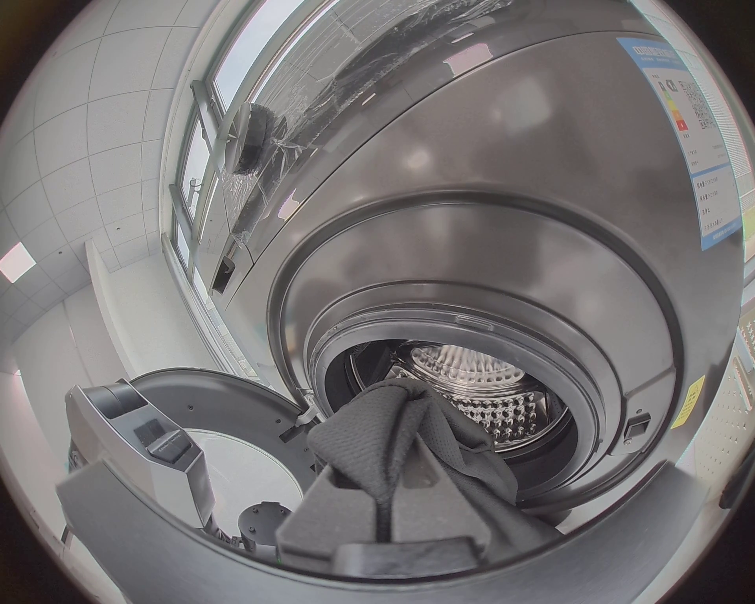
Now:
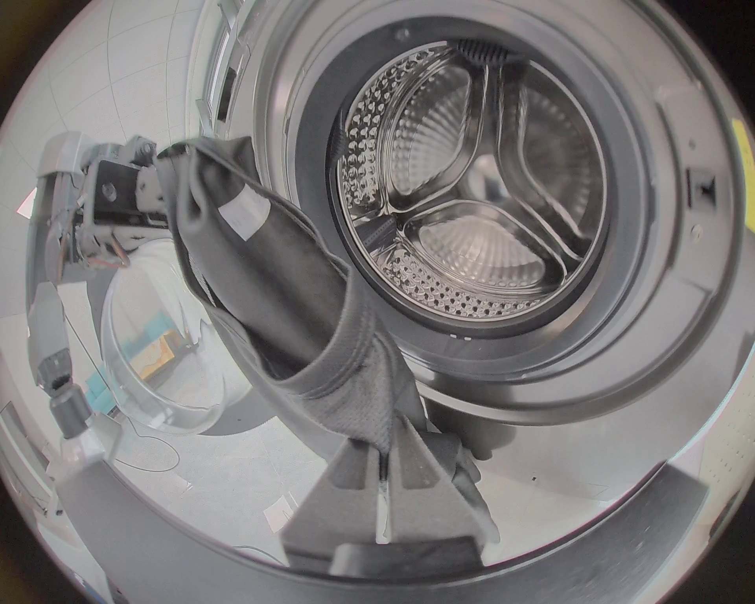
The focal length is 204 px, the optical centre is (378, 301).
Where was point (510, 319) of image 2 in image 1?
[509, 451]
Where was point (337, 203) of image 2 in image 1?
[352, 378]
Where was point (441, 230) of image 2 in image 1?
[432, 352]
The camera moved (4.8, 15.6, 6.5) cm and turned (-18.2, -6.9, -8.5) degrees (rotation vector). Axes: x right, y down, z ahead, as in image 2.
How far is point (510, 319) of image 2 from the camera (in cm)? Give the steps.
Match in image 1: (509, 451)
Lens distortion: too large to triangulate
Depth by eye ~ 20.8 cm
